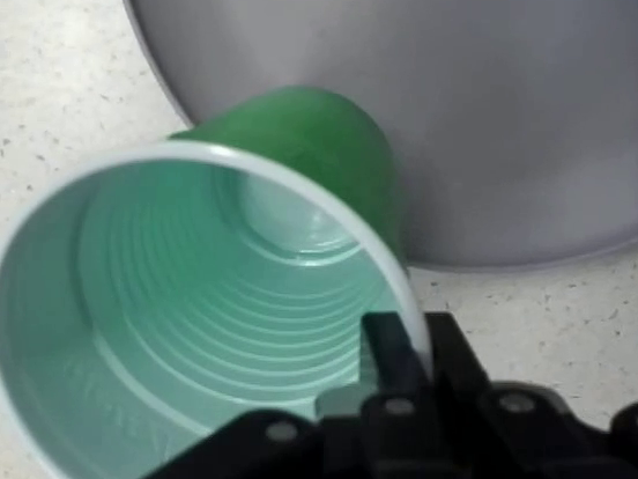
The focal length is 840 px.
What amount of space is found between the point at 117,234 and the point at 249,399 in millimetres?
54

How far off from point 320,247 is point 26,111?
0.135 m

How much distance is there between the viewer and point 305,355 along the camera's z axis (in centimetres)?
23.1

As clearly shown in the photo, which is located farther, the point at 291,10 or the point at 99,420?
the point at 291,10

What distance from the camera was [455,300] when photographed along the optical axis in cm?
34.7

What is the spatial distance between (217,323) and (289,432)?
12.2 cm

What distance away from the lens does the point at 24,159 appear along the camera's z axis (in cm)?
33.0

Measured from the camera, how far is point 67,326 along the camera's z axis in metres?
0.194

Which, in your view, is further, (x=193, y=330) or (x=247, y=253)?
(x=247, y=253)

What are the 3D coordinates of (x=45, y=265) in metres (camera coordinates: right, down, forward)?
(-0.061, 0.006, 0.183)

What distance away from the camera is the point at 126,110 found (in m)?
0.322

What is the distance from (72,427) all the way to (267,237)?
10.5cm

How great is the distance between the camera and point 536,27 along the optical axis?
12.03 inches

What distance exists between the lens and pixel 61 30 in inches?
12.30

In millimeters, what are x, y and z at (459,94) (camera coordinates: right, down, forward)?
(50, -52, 314)

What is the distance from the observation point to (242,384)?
8.67 inches

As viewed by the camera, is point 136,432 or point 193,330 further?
point 193,330

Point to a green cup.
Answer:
(205, 277)
